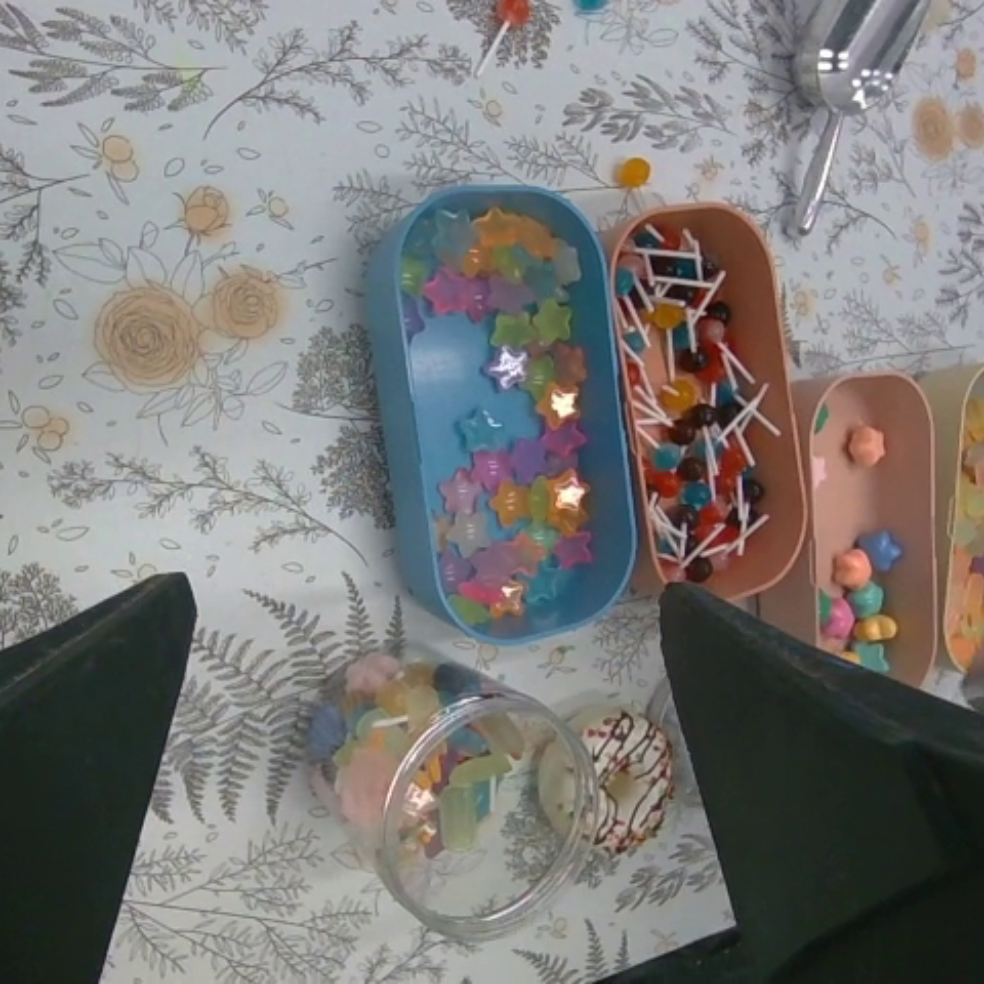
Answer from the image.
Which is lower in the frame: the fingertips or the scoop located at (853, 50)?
The fingertips.
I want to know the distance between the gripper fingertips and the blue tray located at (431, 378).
223 millimetres.
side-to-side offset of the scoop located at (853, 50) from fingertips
229 millimetres to the right.
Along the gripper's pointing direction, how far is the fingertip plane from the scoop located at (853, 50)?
383 millimetres.
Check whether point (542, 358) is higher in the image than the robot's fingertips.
Yes.
